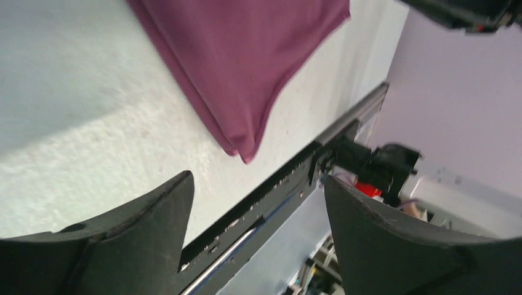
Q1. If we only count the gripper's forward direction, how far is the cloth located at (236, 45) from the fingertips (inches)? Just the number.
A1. 4.4

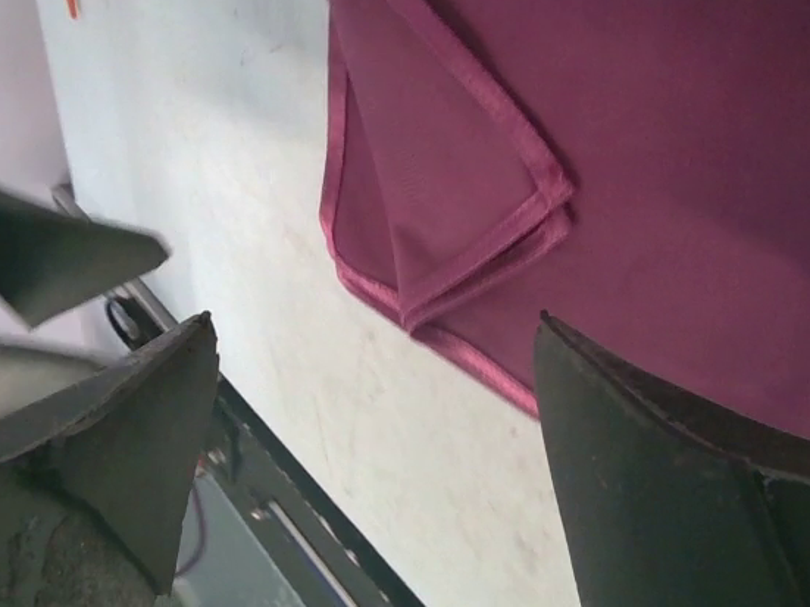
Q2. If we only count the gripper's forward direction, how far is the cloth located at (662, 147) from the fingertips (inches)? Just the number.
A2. 1.5

